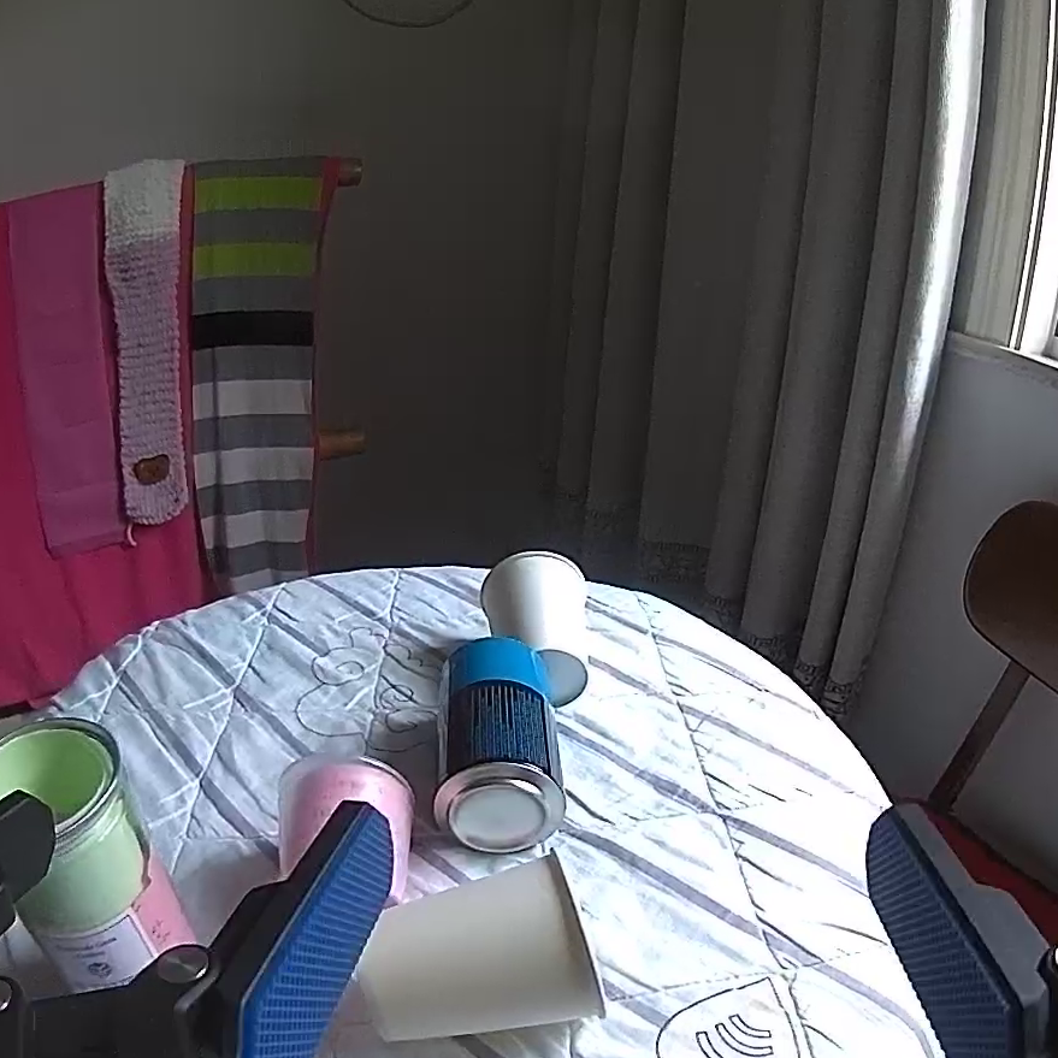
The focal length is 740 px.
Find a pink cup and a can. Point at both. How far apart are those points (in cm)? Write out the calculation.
Pink cup: at (314, 784), depth ≈ 30.6 cm
Can: at (502, 788), depth ≈ 33.3 cm
Offset across the image ≈ 8.2 cm
Depth offset = 33.3 − 30.6 = 2.7 cm
Distance = √(offset across the image² + depth offset²) = √(8.2² + 2.7²) = 8.6 cm
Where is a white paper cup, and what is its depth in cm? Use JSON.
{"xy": [495, 952], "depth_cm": 24.2}
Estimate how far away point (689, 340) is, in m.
1.080
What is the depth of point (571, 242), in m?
1.287
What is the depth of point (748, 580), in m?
1.051
